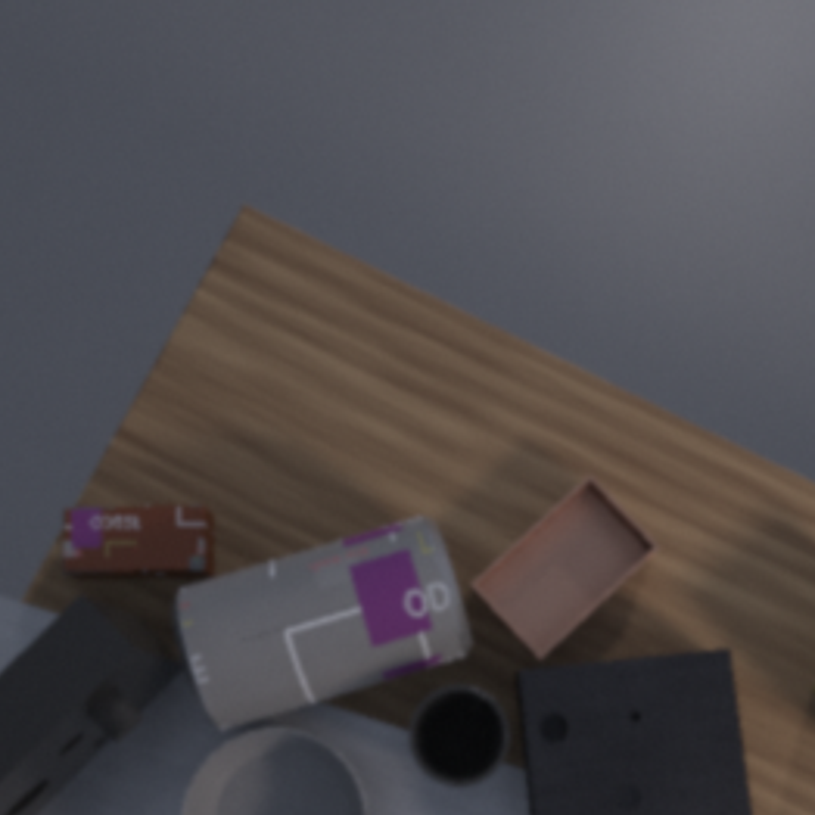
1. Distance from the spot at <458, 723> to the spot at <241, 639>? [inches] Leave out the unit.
4.6
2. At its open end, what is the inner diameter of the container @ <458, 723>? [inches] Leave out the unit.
1.5
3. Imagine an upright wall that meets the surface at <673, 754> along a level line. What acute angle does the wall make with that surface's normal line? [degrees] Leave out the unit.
0
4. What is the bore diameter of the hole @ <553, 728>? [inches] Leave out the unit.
0.5
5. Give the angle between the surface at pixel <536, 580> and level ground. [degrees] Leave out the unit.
0
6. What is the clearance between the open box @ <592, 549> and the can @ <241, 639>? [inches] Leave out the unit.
0.3
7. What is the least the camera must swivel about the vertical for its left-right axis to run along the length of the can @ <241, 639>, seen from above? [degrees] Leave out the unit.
17
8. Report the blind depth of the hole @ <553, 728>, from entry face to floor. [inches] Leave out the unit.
0.7
